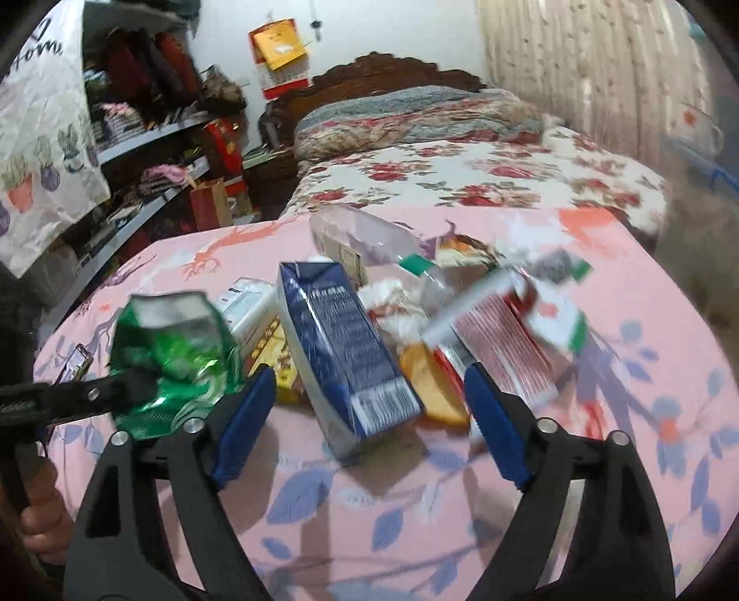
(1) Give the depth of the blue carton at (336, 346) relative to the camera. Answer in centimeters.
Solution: About 15.0 cm
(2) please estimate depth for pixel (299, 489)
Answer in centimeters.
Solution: About 14.8 cm
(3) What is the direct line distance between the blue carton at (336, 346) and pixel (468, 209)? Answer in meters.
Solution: About 0.383 m
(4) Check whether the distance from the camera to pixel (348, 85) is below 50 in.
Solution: No
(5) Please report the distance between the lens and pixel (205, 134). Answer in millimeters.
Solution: About 1504 mm
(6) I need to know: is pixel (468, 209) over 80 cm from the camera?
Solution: No
